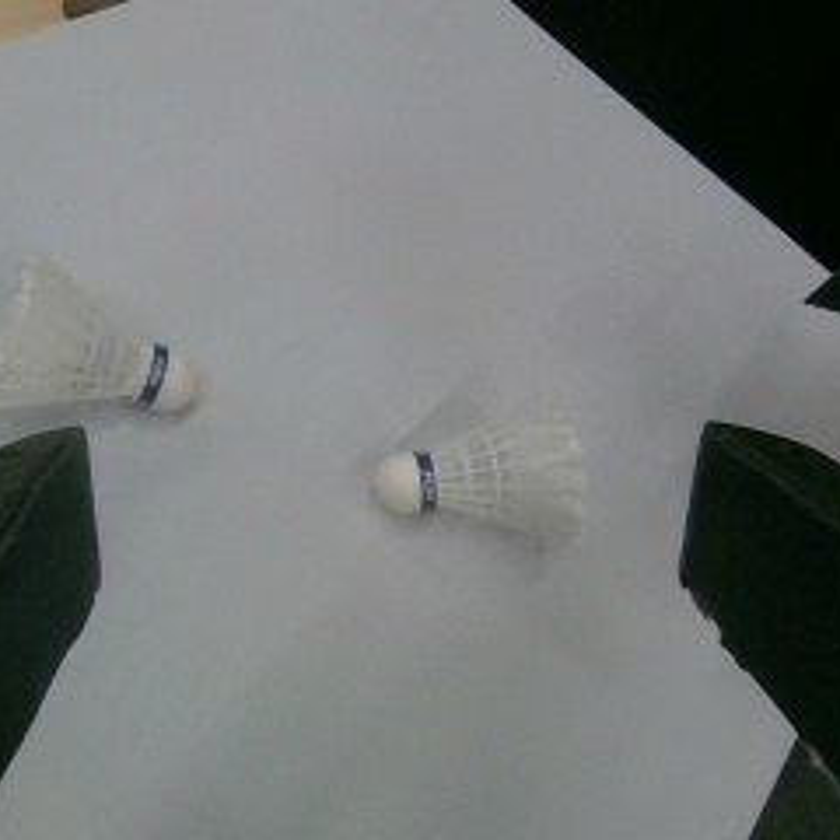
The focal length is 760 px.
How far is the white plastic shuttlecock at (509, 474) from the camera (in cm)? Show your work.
Actual size ≈ 8.1 cm
Edges: (376, 474), (582, 474)
Apparent size = 582 - 376 = 206 px
Depth = focal length * actual size / apparent size = 760 * 8.1 / 206 = 29.9 cm
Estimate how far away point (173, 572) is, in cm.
28.8
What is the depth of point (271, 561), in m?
0.301
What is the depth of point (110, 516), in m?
0.291
